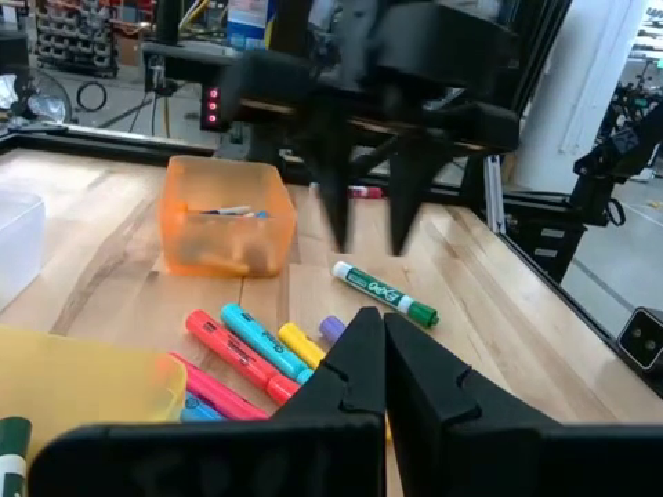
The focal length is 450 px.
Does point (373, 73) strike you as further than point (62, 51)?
No

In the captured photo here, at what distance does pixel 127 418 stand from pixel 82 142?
0.579m

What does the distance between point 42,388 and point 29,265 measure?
17.4 centimetres

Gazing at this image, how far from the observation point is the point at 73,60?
376.7cm

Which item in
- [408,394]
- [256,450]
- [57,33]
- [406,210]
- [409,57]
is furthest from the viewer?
[57,33]

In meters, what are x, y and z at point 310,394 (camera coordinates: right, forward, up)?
(-0.003, 0.065, -0.021)

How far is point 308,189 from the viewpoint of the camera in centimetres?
71.9

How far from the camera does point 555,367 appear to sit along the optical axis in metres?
0.387

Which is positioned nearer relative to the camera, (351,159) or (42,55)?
(351,159)

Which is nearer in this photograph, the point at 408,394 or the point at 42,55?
the point at 408,394

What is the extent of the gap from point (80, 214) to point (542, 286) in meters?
0.546

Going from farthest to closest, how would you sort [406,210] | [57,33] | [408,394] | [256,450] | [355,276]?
[57,33], [355,276], [406,210], [408,394], [256,450]

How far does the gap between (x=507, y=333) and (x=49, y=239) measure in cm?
46.1

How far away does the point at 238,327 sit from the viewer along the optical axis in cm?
35.8

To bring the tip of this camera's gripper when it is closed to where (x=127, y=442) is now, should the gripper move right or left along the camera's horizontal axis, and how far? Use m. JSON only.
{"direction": "left", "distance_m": 0.030}

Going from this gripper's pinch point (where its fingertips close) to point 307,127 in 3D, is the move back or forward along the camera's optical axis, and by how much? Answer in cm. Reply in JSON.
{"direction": "forward", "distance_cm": 14.2}

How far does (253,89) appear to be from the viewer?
0.220m

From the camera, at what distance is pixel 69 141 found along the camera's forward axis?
2.247ft

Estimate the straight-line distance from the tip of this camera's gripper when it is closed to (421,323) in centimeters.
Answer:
31.8

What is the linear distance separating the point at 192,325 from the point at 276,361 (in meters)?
0.074

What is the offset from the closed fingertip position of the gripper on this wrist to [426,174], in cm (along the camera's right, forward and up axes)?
(4.5, 16.7, 6.6)

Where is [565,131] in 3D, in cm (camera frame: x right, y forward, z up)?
(175.6, 328.4, 87.6)

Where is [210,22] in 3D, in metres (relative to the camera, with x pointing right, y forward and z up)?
(-0.292, 1.090, 0.546)

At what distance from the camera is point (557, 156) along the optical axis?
3.348 m

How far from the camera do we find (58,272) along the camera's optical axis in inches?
15.77

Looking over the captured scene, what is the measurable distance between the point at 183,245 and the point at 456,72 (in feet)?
0.986

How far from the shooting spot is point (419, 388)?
7.0 centimetres
